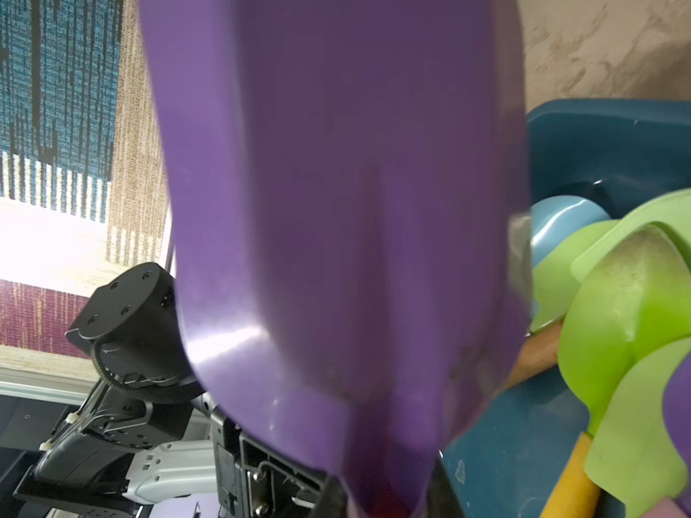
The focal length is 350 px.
What is the true 3D distance from the pale blue blade located at (x=559, y=219) to pixel (x=90, y=497), in millimeters? -> Approximately 478 millimetres.
Looking at this photo, what's the depth of pixel (x=243, y=509), in millimeters? -> About 191 millimetres.
How much distance separates the camera from the pale blue blade located at (x=559, y=219), in millimeters? -> I'd say 229 millimetres.
What's the depth to pixel (x=338, y=513), in millimeters? -> 69 millimetres from the camera.
